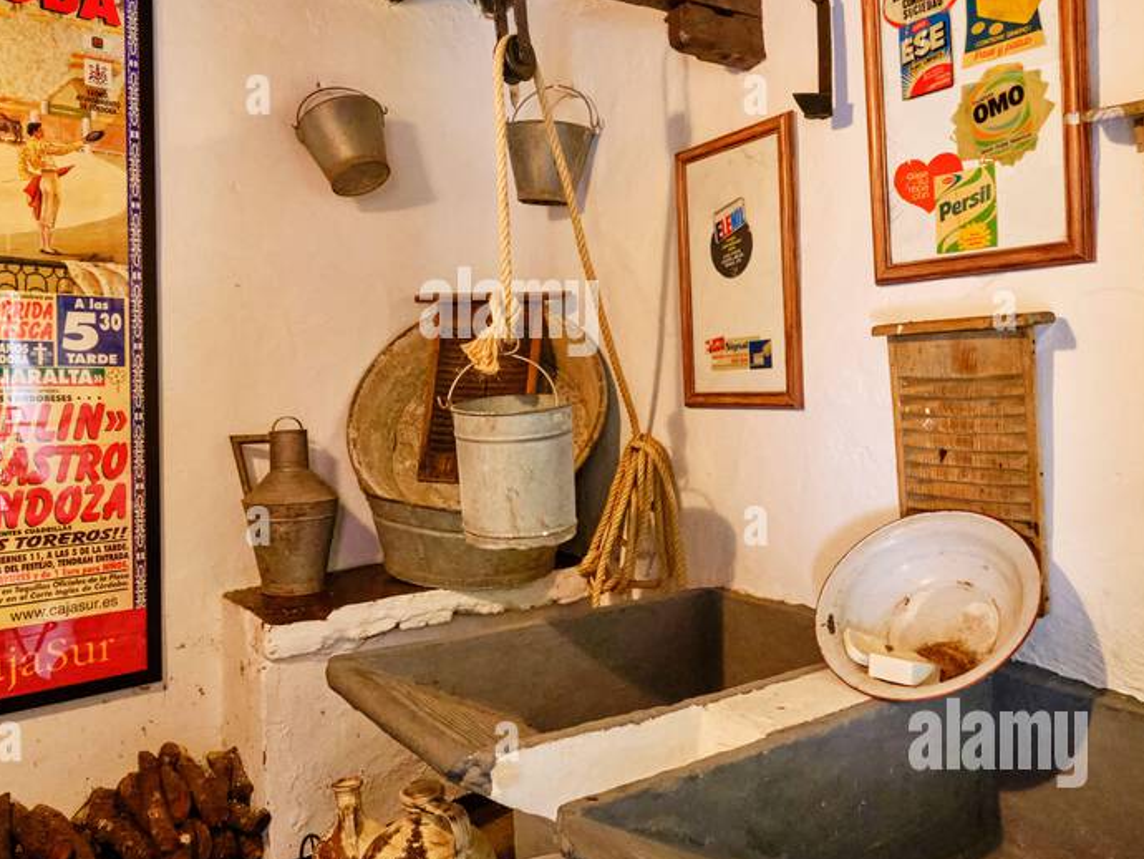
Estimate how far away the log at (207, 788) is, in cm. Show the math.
Endpoints: (199, 756), (214, 826)
Physical span ≈ 22.1 cm
Span in pixels = sqrt((214 - 199)^2 + (826 - 756)^2) = 72 px
Focal length ≈ 840 px
Depth = focal length * physical span / span in pixels = 840 * 22.1 / 72 = 257.8 cm
